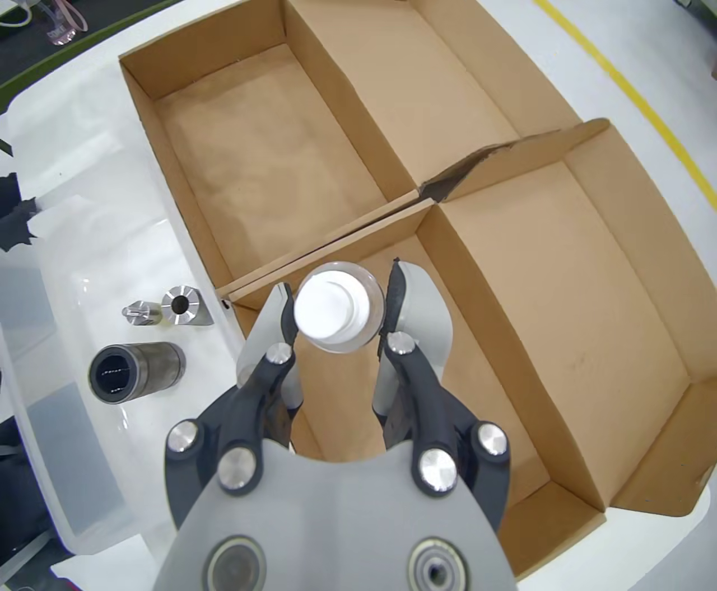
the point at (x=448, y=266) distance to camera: 28.0 centimeters
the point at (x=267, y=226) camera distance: 31.3 centimeters
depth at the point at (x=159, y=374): 24.9 centimeters
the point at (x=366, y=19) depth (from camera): 32.1 centimeters
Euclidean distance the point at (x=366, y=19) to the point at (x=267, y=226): 29.7 centimeters
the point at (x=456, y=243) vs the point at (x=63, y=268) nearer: the point at (x=456, y=243)
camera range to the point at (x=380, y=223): 24.5 centimeters
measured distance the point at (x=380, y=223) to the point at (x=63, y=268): 38.8 centimeters
